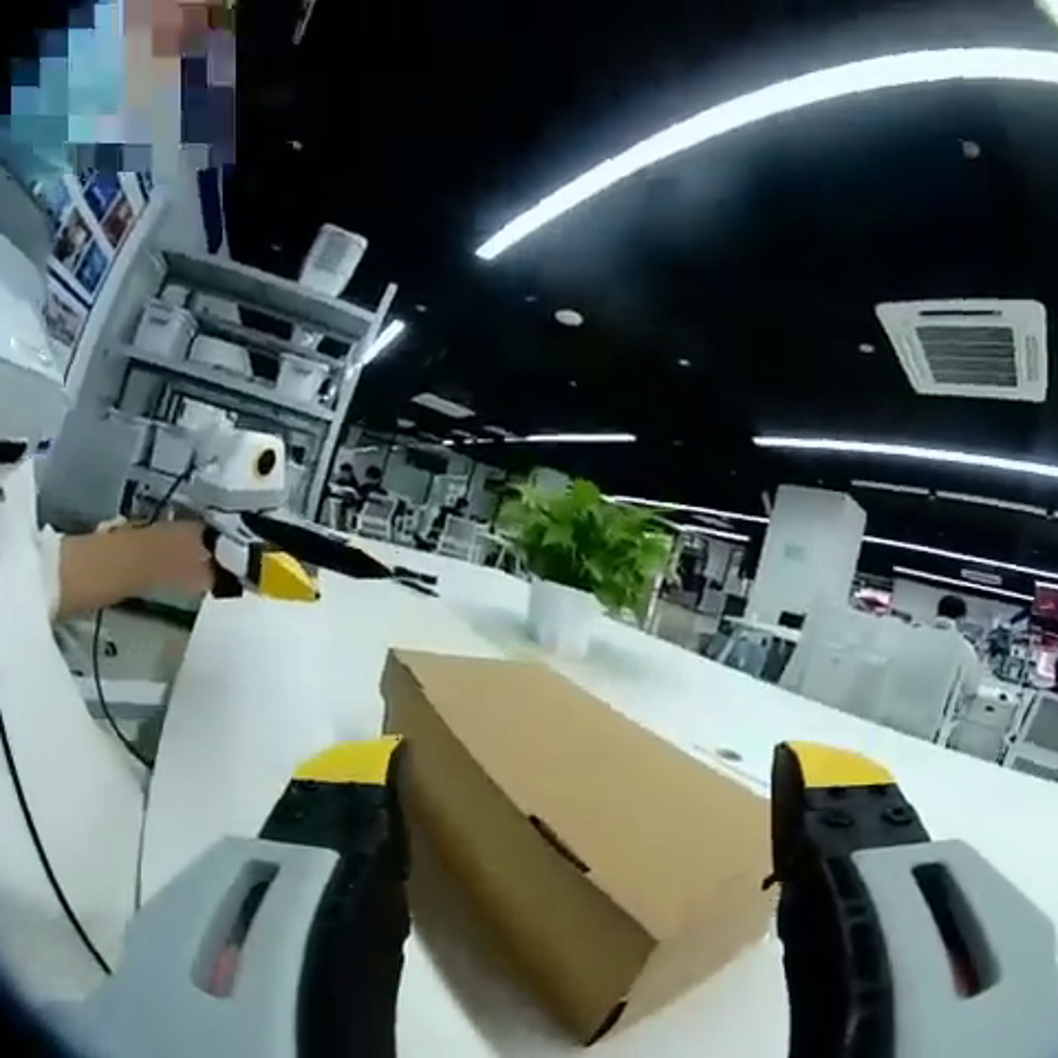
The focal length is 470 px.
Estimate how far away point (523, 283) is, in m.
2.998
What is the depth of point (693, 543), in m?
5.255
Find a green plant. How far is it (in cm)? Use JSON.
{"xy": [580, 541], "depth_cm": 87.2}
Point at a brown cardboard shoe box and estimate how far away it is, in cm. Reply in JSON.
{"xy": [607, 854], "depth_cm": 15.7}
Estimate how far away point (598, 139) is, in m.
1.576
